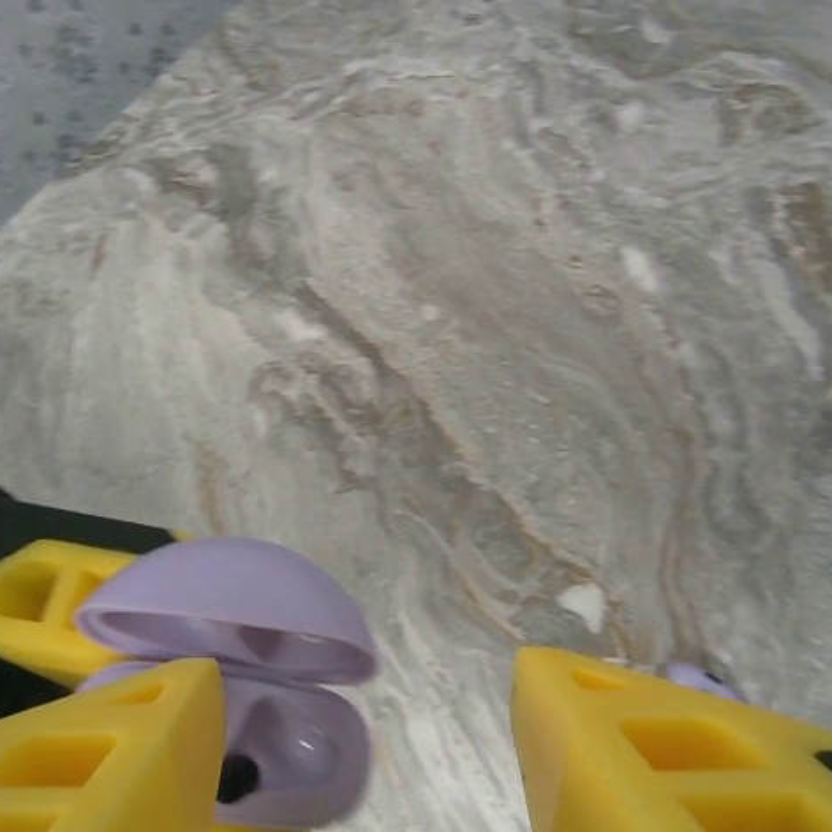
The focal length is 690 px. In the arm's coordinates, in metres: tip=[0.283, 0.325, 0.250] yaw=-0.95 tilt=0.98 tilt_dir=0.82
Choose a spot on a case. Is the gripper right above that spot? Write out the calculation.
Case: pixel (268, 750)
Going straight down, the gripper lands at: (528, 755)
Error right in the image ≈ -0.020 m
Error up in the image ≈ -0.008 m
Image right, in the arm's axes = (cos(yaw), sin(yaw)) = (cos(-0.95), sin(-0.95)) = (0.582, -0.813)
Image up, in the arm's axes = (-sin(yaw), cos(yaw)) = (0.813, 0.582)
Move = error right × image right + error up × image up = -0.020 × (0.582, -0.813) + (-0.008) × (0.813, 0.582) = (-0.018, 0.012) m
New position = tip + move = (0.283, 0.325) + (-0.018, 0.012) = (0.265, 0.337) m
Length of the move = √((-0.018)² + 0.012²) = 0.022 m
Lined up (within 0.02 m)? 0.022 ≥ 0.02, so no
